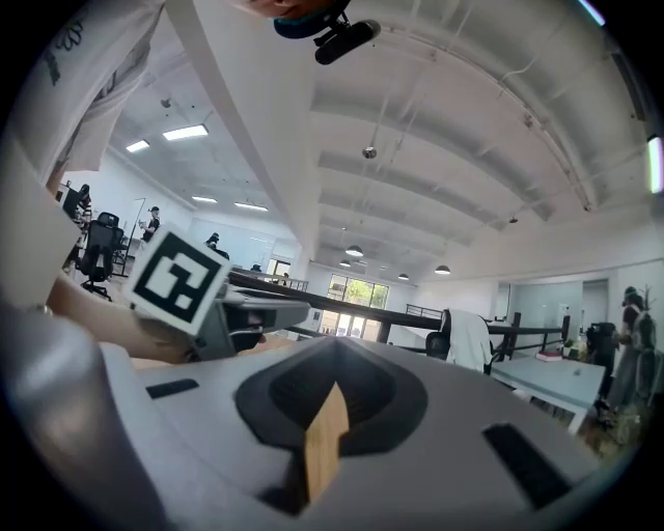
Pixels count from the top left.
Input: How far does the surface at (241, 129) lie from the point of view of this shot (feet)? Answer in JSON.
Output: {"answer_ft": 3.2}
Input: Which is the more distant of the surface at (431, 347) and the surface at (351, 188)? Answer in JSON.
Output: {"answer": "surface at (351, 188)"}
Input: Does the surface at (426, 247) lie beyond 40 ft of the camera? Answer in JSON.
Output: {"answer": false}
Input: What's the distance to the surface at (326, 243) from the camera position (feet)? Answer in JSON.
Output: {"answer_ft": 22.2}
